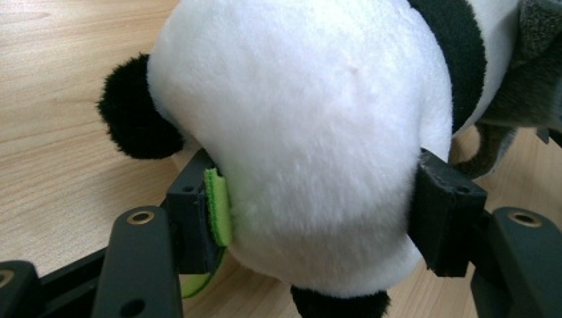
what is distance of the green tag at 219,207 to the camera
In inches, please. The green tag at 219,207 sits about 3.0 inches away.
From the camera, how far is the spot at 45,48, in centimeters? Somewhere near 15.0 centimeters.
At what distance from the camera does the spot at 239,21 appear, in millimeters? Looks like 85 millimeters.
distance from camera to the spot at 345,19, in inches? Roughly 3.3 inches from the viewpoint.
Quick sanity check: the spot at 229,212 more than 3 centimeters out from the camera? Yes
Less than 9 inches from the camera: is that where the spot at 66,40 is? Yes
